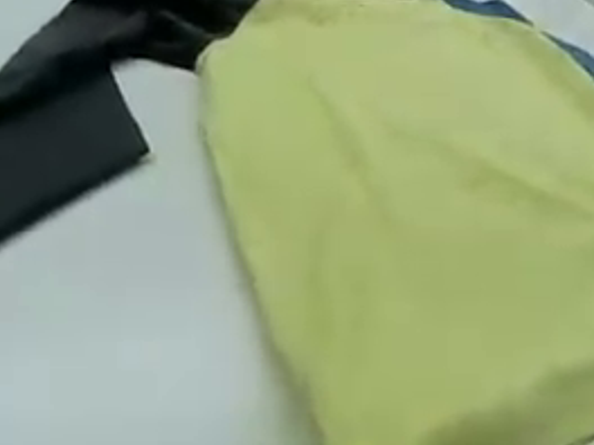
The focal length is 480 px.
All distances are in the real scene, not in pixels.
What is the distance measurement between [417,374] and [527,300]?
2.89 inches

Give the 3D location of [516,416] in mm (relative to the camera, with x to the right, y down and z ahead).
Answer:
(79, 70, 148)

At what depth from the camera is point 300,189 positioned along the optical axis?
0.207m

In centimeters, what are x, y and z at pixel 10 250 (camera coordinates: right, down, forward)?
(-11.6, 0.7, 16.7)

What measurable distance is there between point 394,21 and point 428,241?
8.50 inches

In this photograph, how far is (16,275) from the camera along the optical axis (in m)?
0.160

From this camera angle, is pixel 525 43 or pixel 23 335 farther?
pixel 525 43

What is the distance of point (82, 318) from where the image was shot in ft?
0.507

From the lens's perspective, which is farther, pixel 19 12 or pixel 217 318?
pixel 19 12

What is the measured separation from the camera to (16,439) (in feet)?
0.401

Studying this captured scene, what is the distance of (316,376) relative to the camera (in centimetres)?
15.3

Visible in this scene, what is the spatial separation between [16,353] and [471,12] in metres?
0.443

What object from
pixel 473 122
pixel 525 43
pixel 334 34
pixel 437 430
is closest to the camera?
pixel 437 430

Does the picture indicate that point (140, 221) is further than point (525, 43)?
No

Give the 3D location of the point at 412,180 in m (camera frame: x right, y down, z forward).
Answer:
(0.055, -0.021, 0.223)

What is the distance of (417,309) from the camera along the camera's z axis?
0.572ft

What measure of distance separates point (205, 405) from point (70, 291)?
0.219 ft

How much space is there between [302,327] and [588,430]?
125mm

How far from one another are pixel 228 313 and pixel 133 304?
35mm

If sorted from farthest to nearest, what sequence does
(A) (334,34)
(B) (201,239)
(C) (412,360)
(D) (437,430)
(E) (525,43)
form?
(E) (525,43)
(A) (334,34)
(B) (201,239)
(C) (412,360)
(D) (437,430)

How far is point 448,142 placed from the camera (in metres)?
0.250

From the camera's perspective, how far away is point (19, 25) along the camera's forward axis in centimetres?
27.7

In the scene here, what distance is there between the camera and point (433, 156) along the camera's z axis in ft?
0.784
